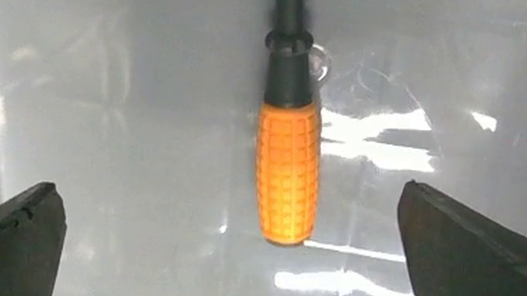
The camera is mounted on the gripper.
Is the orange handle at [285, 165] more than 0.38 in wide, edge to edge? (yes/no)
Yes.
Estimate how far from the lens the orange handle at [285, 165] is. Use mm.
About 214 mm.
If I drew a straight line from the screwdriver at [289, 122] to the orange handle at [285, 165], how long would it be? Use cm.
About 1.6 cm.
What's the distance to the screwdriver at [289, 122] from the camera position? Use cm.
About 20.9 cm.
